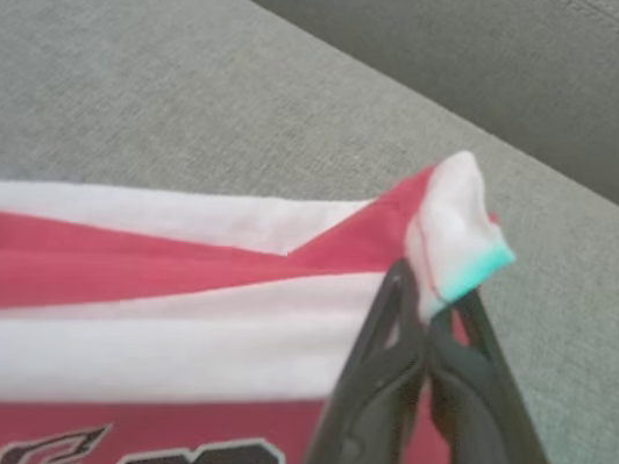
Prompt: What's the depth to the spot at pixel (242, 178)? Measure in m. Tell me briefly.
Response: Around 0.173 metres.

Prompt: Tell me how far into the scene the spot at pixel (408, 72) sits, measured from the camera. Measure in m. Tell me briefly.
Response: Looks like 0.362 metres.

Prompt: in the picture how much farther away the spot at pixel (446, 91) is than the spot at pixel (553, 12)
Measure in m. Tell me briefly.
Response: Estimated 0.048 metres.

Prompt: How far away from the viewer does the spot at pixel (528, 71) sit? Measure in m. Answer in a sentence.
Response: It's about 0.328 metres away.

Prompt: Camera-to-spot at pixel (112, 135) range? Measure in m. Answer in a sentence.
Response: It's roughly 0.175 metres from the lens.

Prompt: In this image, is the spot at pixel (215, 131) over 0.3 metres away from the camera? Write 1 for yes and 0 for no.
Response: 0

